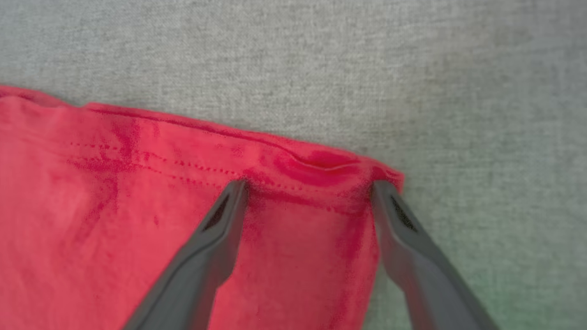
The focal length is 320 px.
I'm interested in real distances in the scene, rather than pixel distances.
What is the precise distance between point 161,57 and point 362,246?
4.20 inches

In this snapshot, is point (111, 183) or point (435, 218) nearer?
point (435, 218)

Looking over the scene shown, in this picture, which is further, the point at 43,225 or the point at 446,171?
the point at 43,225

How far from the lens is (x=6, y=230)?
0.457 feet

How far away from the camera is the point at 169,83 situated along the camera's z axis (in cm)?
12.5

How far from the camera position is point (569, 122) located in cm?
9.2

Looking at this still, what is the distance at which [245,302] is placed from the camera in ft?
0.360

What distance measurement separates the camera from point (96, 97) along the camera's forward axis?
13.3 centimetres

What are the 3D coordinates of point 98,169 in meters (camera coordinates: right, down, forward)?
(-0.080, 0.002, 0.129)

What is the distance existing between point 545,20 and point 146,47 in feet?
0.481

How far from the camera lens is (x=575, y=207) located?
0.293 ft

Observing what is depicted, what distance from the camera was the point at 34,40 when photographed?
149 millimetres

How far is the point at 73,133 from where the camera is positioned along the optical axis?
0.436ft

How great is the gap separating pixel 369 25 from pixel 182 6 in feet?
0.253

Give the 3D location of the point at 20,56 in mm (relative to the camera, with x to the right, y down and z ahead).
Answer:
(-132, -53, 150)

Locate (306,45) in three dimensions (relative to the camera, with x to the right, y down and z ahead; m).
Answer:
(0.005, -0.044, 0.115)

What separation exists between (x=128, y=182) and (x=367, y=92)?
0.325ft

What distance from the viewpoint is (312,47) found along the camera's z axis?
0.374 ft

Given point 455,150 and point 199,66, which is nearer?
point 455,150

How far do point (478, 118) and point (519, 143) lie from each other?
1.4cm
